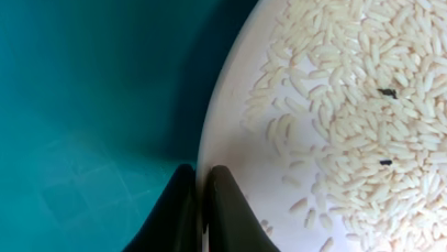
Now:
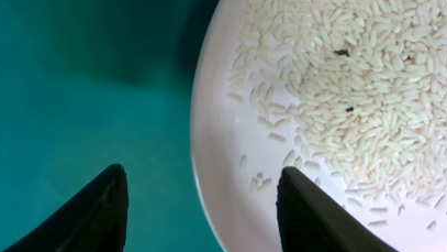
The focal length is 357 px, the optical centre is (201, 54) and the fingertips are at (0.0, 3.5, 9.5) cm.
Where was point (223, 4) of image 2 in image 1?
[261, 7]
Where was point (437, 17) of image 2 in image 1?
out of view
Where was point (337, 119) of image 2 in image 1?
[367, 171]
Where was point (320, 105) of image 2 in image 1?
[349, 150]
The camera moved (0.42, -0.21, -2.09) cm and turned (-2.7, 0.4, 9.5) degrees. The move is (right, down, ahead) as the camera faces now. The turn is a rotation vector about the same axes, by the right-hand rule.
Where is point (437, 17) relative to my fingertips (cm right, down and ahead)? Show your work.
Same point in image 1: out of view, so can't triangulate
Depth ≈ 11.8 cm
Right of the camera = (x − centre x) × depth / focal length = (437 − 201) × 11.8 / 357 = 7.8 cm
Down from the camera = (y − centre y) × depth / focal length = (17 − 54) × 11.8 / 357 = -1.2 cm
From the fingertips = (right, down, depth) − fingertips = (7.8, -1.2, 11.8) − (0.0, 3.5, 9.5) = (7.8, -4.7, 2.3) cm
Between the fingers? no
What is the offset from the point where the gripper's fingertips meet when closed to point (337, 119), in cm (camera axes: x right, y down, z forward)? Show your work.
Same point in image 1: (367, 171)
Lens distortion: small
Without the rotation = (367, 171) rotated by (2.7, -0.4, -9.5) degrees = (377, 124)
Shift in x = 377 − 337 = 40 px
Pixels from centre = 377 − 201 = 176 px
Depth = (focal length × move right − pixels from centre × move ahead) / shift = (357 × 0.42 − 176 × (-2.09)) / 40 = (149.94 − (-367.84)) / 40 = 517.78 / 40 = 12.9 cm
Right of the camera = (x − centre x) × depth / focal length = (337 − 201) × 12.9 / 357 = 4.9 cm
Down from the camera = (y − centre y) × depth / focal length = (119 − 54) × 12.9 / 357 = 2.3 cm
From the fingertips = (right, down, depth) − fingertips = (4.9, 2.3, 12.9) − (0.0, 3.5, 9.5) = (4.9, -1.2, 3.4) cm
Between the fingers? no
